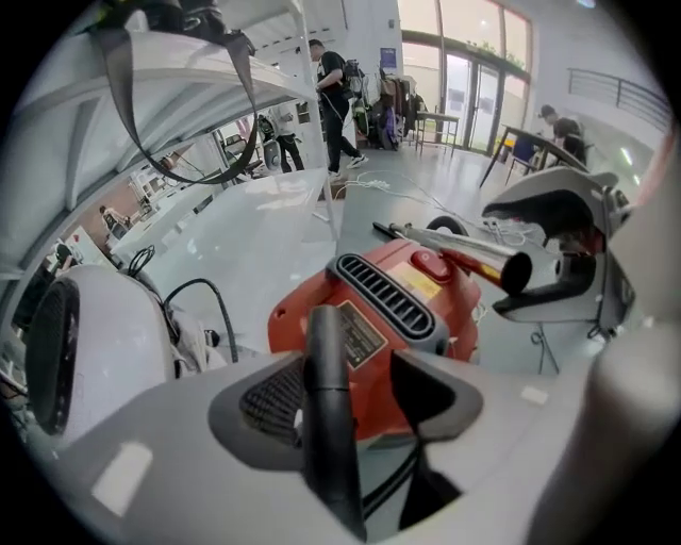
What depth would a depth sensor at the camera report for the black tube at (328, 405)? Tell me briefly.
Answer: About 0.07 m from the camera.
Between point (439, 172) and point (453, 212), what's closest to the camera? Answer in a sentence.
Answer: Point (453, 212) is the nearer one.
Please tell me the depth of point (416, 154) as seen from the camera. Tell me briefly.
Answer: Approximately 2.45 m.
